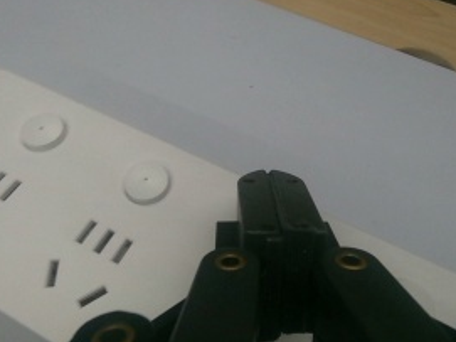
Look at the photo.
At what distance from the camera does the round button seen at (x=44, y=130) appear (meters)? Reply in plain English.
From the lens, the round button seen at (x=44, y=130) is about 0.122 m away.
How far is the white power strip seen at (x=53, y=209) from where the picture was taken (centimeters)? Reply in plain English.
The camera sees the white power strip seen at (x=53, y=209) at a depth of 10.8 cm.
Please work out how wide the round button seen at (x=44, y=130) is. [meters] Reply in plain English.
The estimated width of the round button seen at (x=44, y=130) is 0.015 m.
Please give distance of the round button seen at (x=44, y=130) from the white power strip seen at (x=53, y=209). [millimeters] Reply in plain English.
Measured point to point, the round button seen at (x=44, y=130) and the white power strip seen at (x=53, y=209) are 30 mm apart.
